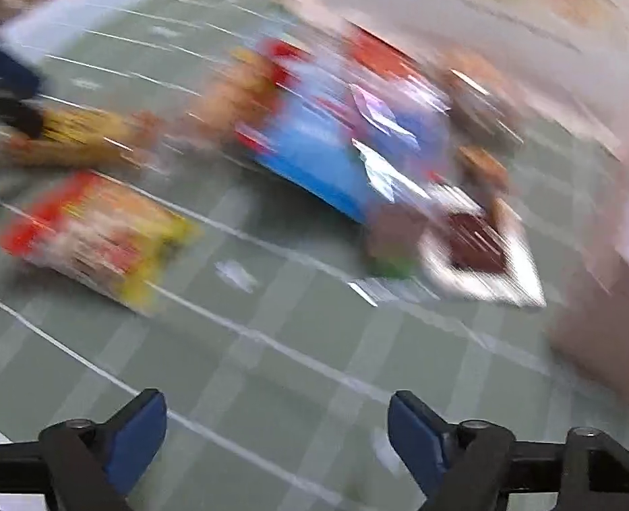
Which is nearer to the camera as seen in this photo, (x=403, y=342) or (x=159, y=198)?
(x=403, y=342)

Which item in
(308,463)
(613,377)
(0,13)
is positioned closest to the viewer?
(308,463)

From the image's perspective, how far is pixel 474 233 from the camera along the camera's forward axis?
281mm

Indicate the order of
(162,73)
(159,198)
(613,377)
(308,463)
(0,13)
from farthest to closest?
(0,13) > (162,73) > (159,198) > (613,377) > (308,463)

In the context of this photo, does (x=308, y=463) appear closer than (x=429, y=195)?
Yes

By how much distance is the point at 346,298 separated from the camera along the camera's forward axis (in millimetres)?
248

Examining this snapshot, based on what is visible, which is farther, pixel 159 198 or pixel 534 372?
pixel 159 198

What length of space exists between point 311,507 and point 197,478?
4.7 centimetres

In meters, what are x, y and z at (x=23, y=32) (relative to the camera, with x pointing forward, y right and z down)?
(0.410, -0.287, -0.231)

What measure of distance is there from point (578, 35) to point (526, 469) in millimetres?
422

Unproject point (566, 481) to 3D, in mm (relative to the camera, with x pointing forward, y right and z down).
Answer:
(68, 41, 36)

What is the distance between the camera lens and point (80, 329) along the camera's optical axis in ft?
0.715

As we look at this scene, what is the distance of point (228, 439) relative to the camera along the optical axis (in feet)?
0.640

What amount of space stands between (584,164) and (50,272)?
378mm

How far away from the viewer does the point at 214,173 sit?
29.5 centimetres

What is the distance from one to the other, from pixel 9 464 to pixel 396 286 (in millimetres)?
208

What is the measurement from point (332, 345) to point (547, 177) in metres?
0.215

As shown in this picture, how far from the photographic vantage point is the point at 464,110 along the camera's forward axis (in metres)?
0.323

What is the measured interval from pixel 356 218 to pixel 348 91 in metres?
0.087

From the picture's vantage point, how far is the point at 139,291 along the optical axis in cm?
23.3

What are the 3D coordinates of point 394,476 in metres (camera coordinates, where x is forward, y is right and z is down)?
(0.193, 0.034, 0.091)

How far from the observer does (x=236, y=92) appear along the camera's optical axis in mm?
300

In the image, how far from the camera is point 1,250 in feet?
0.787
